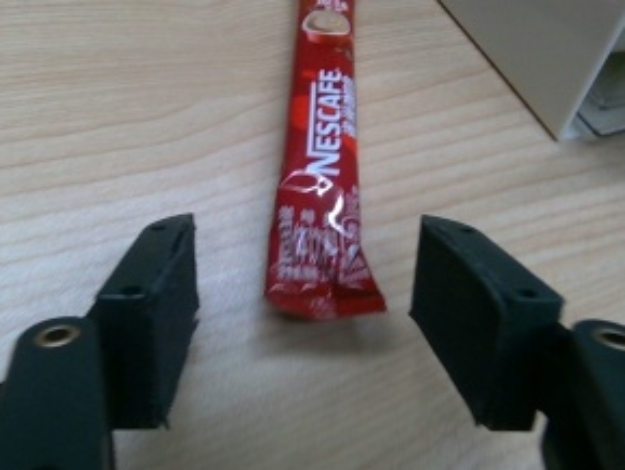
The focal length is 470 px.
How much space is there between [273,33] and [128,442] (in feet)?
0.453

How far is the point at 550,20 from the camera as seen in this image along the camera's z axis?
155 millimetres

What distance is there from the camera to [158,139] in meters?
0.132

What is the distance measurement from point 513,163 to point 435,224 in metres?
0.075

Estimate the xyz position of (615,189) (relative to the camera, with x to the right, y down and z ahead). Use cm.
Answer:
(9.5, -1.5, 15.9)

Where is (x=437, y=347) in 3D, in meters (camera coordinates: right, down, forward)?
(0.023, 0.021, 0.091)

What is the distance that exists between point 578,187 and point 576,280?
0.114 feet

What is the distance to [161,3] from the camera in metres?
0.162

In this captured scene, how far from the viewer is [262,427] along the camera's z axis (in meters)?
0.101

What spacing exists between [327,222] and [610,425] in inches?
2.69

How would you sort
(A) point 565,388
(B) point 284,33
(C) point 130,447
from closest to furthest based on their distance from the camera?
(A) point 565,388, (C) point 130,447, (B) point 284,33

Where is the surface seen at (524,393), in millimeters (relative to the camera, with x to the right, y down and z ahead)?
(32, 24, 76)

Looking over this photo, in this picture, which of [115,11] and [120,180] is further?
[115,11]

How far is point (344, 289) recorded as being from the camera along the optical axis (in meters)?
0.106

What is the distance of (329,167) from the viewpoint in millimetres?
121

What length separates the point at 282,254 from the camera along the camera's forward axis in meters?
0.109

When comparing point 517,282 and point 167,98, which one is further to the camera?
point 167,98

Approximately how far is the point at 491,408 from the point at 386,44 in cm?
13.8

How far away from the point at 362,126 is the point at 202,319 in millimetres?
81

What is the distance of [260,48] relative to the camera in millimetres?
160

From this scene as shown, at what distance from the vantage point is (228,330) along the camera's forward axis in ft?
0.361

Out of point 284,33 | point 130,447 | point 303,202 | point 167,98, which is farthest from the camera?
point 284,33

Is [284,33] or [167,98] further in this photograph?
[284,33]
